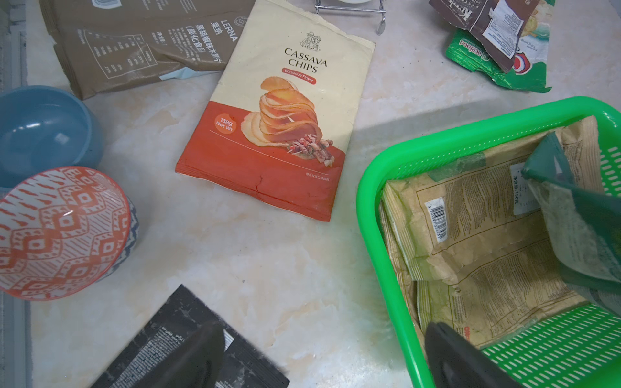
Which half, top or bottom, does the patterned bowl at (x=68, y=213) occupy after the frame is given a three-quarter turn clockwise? Bottom
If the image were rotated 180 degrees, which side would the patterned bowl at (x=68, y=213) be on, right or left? Right
